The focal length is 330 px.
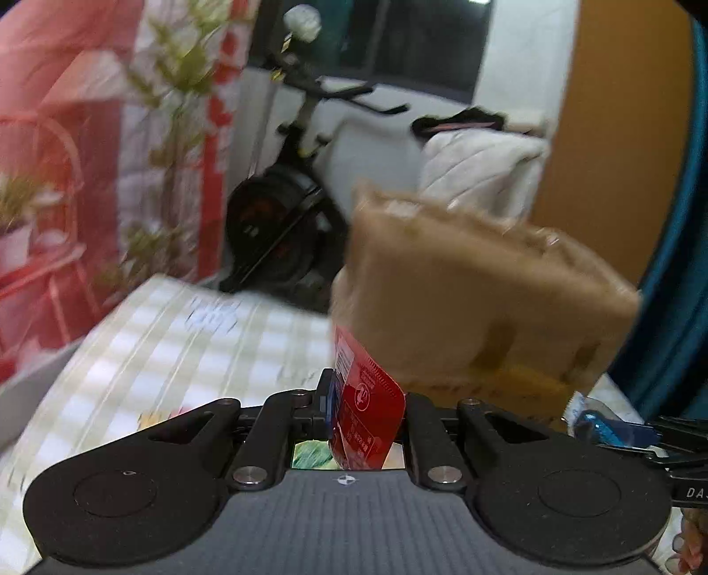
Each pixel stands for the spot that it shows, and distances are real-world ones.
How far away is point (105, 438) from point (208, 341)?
0.205m

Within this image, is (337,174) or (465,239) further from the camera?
(337,174)

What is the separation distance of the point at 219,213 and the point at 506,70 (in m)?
1.235

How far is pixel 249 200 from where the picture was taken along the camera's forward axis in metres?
1.359

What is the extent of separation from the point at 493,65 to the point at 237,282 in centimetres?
149.7

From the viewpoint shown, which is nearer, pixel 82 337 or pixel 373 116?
pixel 82 337

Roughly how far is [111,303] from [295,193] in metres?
0.768

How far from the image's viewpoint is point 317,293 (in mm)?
1496

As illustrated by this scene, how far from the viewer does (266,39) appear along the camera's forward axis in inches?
51.98

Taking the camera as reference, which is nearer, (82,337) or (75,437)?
(75,437)

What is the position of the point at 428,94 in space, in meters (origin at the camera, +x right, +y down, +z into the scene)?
(0.322, -0.883, 1.219)

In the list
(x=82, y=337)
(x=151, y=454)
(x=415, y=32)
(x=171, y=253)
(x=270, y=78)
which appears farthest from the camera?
(x=270, y=78)

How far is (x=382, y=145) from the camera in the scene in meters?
1.365

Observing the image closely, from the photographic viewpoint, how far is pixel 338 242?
4.214ft

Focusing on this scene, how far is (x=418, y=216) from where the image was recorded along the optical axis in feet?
0.765

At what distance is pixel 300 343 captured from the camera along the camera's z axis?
484 millimetres

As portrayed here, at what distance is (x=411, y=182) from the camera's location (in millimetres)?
1367

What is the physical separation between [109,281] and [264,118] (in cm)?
114.3

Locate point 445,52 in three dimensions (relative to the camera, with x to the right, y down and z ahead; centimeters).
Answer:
(41.7, -111.9, 117.3)

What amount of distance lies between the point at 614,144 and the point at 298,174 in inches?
42.01

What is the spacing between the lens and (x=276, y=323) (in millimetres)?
509

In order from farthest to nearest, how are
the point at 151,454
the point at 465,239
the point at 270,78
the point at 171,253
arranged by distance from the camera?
the point at 270,78 > the point at 171,253 > the point at 465,239 > the point at 151,454

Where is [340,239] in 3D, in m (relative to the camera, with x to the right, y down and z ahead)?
(-0.042, -0.239, 1.265)
